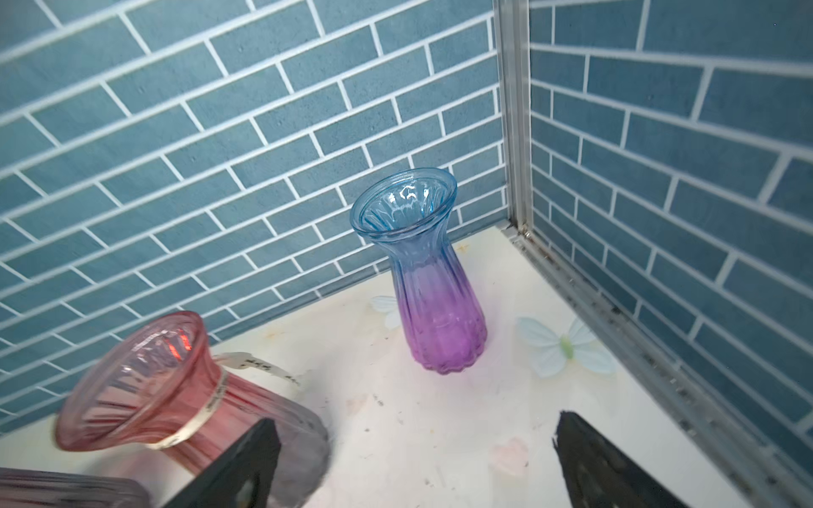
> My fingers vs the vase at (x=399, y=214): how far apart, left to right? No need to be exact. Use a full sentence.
The left/right displacement of the vase at (x=399, y=214) relative to the tool tip is 1 centimetre left.
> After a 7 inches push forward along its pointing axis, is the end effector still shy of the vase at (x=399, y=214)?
Yes
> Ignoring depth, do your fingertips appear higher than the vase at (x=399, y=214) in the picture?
No.
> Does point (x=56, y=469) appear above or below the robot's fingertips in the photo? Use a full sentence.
In the photo, point (x=56, y=469) is below the robot's fingertips.
